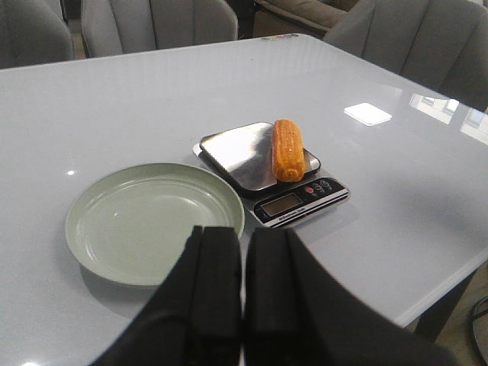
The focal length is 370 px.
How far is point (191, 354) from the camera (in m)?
0.07
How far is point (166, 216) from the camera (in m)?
0.46
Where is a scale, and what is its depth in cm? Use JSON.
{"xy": [236, 152], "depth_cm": 53.0}
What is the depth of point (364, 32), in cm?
111.8
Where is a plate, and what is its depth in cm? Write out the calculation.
Pixel: (131, 223)
Edge pixels: (79, 261), (220, 178)
Span in the image = sqrt((220 - 79)^2 + (261 - 178)^2) = 164 px
Physical span: about 19.1 cm
Depth = focal length * physical span / span in the image = 370 * 19.1 / 164 = 43.1 cm
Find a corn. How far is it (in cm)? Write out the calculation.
Pixel: (287, 145)
Edge pixels: (272, 150), (303, 150)
Span in the image = 303 - 272 = 31 px
Physical span: about 3.9 cm
Depth = focal length * physical span / span in the image = 370 * 3.9 / 31 = 46.5 cm
